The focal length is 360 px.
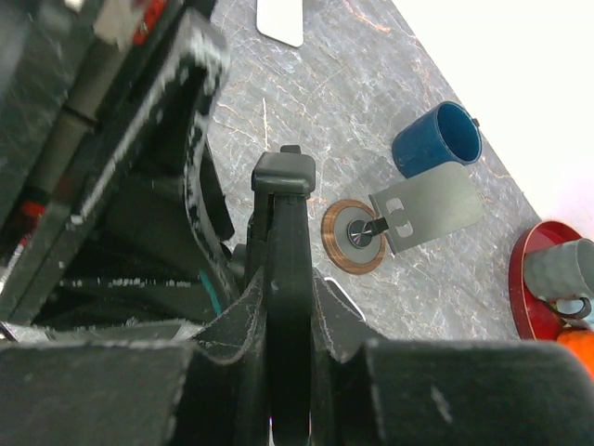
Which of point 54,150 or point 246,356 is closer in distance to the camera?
point 246,356

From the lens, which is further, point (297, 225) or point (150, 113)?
point (297, 225)

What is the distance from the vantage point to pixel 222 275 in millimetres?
138

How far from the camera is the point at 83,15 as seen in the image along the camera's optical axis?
0.073 metres

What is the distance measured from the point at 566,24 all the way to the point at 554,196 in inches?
11.44

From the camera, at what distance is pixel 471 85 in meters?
0.648

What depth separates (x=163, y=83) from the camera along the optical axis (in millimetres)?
76

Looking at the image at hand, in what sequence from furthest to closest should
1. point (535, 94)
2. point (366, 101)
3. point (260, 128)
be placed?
point (535, 94), point (366, 101), point (260, 128)

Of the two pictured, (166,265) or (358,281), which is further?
(358,281)

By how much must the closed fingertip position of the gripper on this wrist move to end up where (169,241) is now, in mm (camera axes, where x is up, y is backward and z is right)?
(15, 31, -39)

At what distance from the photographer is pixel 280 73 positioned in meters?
0.462

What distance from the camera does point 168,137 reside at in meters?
0.091

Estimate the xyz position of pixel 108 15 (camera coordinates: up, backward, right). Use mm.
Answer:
(43, -75, -39)

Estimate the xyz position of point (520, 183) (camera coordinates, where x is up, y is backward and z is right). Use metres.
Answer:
(0.075, -0.668, 0.417)

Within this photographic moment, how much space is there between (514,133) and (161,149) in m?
0.717

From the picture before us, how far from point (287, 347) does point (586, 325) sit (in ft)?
2.125

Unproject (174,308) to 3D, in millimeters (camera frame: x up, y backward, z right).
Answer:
(-32, -139, -46)

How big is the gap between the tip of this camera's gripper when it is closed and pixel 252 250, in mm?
19

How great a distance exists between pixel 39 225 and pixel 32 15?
0.165 ft

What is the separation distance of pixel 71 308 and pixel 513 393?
12.6cm

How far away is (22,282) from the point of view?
99mm

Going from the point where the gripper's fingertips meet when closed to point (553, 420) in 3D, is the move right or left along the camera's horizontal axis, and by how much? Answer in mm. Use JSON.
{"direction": "right", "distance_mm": 23}

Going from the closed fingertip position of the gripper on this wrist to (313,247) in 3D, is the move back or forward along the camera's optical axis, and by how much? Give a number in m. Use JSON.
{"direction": "forward", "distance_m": 0.266}

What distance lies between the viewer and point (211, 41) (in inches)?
2.99

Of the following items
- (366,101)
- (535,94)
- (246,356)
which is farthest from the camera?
(535,94)

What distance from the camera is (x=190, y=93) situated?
0.082 m

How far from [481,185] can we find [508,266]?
139 mm
